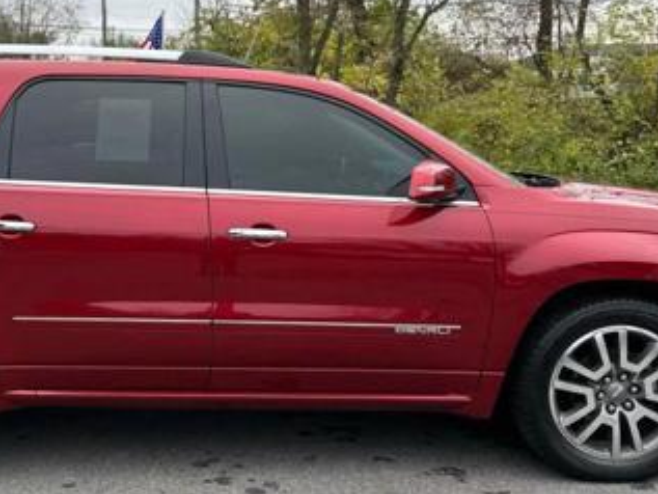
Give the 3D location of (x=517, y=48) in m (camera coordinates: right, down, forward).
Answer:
(2.75, -2.94, 13.08)

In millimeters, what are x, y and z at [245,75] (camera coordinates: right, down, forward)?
(-354, -729, 3620)

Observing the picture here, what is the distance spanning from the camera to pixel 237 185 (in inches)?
137

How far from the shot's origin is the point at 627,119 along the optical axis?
11.6 m

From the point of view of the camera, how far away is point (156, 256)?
11.0 feet

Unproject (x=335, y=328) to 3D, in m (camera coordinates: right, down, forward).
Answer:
(0.02, 0.33, 3.49)

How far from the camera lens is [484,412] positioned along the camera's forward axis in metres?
3.74

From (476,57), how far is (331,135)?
9947mm

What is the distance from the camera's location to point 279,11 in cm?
1422

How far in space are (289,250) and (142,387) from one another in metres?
0.84

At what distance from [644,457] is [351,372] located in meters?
1.26

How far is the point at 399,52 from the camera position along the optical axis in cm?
1240

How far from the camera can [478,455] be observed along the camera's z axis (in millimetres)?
4017

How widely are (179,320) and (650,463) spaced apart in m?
2.02

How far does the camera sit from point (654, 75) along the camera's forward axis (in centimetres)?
1139

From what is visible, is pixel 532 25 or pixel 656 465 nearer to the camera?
pixel 656 465

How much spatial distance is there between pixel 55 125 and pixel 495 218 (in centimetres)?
184

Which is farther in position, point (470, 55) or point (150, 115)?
point (470, 55)

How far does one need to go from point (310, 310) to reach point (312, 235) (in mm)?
302

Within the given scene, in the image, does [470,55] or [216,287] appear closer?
[216,287]

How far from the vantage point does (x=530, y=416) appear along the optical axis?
3723 mm
